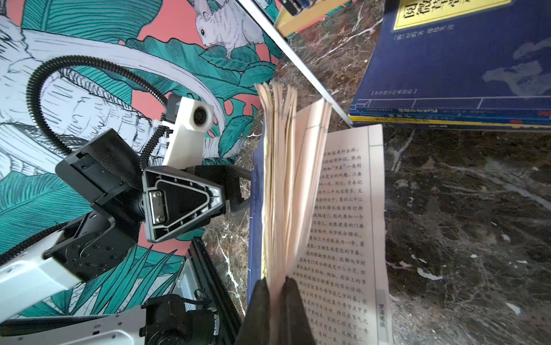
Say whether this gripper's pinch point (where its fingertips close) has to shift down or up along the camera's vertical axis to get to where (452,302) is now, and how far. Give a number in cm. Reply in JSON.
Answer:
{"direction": "down", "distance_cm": 6.1}

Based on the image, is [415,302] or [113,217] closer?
[415,302]

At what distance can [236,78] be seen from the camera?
2.129ft

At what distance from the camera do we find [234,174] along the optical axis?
258 mm

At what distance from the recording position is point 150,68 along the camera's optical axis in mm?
520

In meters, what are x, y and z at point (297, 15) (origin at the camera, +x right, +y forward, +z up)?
(0.021, 0.165, 0.130)

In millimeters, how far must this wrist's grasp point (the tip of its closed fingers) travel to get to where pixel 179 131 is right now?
191

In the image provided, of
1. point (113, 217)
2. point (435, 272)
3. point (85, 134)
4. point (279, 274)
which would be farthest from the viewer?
point (85, 134)

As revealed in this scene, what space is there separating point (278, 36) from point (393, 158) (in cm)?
21.2

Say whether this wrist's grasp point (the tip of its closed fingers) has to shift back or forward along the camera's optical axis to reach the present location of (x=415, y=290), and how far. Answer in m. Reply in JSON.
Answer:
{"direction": "forward", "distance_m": 0.116}

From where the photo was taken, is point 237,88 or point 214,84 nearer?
point 214,84

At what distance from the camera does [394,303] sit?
220 mm

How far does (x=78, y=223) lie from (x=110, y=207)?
59mm

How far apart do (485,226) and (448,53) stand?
0.524 ft

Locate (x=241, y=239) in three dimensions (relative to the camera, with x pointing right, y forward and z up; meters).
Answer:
(-0.078, 0.478, -0.140)

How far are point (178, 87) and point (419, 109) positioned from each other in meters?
0.591

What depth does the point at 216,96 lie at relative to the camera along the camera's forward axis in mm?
627

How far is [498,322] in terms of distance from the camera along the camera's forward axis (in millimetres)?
164

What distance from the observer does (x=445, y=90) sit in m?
0.179

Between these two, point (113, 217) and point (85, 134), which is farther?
point (85, 134)

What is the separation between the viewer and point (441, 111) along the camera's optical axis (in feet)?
0.591

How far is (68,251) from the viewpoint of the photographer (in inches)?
8.91

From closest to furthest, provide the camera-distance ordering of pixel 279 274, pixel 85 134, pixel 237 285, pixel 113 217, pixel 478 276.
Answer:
pixel 279 274, pixel 478 276, pixel 113 217, pixel 237 285, pixel 85 134

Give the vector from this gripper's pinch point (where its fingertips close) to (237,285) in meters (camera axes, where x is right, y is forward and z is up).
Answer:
(-0.077, 0.334, -0.171)

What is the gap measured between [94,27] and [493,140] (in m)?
0.748

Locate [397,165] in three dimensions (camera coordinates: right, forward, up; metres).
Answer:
(0.172, 0.267, 0.017)

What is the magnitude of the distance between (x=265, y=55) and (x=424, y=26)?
1.898 feet
